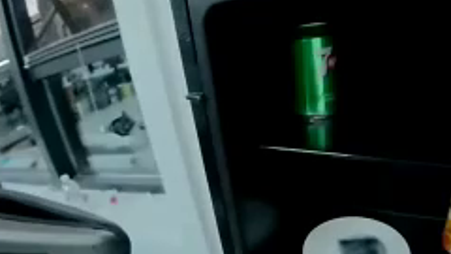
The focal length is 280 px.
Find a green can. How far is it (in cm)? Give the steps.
Location: (314, 46)
Endpoints: (312, 23), (317, 117)
Size in the image = sqrt((317 - 312)^2 + (117 - 23)^2) = 94 px
Real size ≈ 11.1 cm
Distance = focal length * real size / size in the image = 280 * 11.1 / 94 = 33.1 cm
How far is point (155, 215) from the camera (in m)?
1.053
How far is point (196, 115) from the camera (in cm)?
27.0
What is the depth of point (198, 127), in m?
0.274
